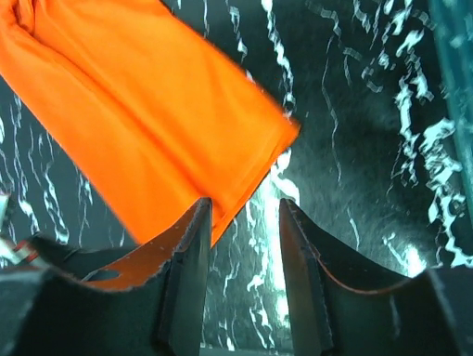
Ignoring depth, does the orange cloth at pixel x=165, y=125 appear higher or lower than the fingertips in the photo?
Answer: higher
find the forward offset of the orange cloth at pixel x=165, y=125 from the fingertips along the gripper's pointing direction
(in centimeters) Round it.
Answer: 20 centimetres
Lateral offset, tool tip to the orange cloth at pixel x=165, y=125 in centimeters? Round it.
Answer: left 9 centimetres
